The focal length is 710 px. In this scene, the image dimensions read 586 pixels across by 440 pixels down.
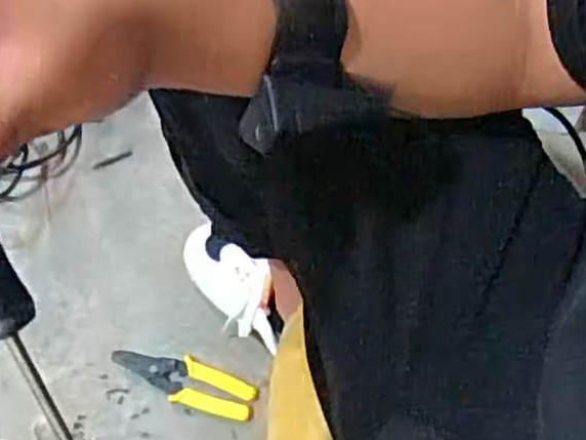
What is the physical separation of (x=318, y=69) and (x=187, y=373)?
0.528 meters

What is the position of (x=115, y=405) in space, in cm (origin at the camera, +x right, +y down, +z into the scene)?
(-19.9, 21.0, 81.0)

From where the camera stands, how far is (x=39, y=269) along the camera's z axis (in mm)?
895

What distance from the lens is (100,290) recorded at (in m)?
0.859

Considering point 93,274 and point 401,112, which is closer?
point 401,112

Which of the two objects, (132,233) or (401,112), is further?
(132,233)

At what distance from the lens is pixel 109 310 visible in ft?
2.792

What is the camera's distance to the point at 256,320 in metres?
0.742

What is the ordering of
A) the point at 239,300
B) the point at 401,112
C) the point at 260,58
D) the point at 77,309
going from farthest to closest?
the point at 77,309, the point at 239,300, the point at 401,112, the point at 260,58

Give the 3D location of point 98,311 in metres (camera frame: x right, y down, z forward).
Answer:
(-0.223, 0.108, 0.852)

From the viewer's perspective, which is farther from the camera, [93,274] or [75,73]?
[93,274]

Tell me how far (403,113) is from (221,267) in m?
0.447

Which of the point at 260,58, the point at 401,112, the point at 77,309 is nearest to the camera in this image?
the point at 260,58

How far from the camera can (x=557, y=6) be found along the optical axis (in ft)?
1.213

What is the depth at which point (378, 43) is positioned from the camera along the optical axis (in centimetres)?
37.2

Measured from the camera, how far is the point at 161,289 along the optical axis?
2.807ft

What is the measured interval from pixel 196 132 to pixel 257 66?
162mm

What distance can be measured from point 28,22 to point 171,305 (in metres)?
0.585

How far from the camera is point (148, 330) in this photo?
84.0cm

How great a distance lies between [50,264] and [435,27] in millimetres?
650

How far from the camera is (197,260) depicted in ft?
2.771

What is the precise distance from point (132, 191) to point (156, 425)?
0.919ft

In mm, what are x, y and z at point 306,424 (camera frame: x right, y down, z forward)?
(10, 155, 528)
